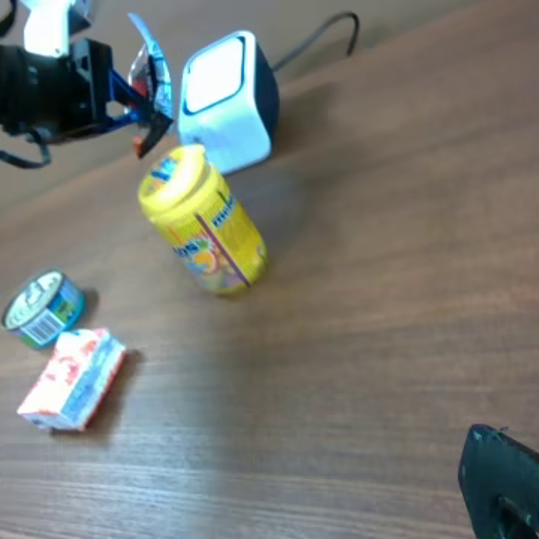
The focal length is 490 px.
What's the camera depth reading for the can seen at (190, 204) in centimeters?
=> 30.0 centimetres
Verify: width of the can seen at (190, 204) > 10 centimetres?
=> No
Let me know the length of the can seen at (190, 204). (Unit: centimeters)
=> 10.3 centimetres
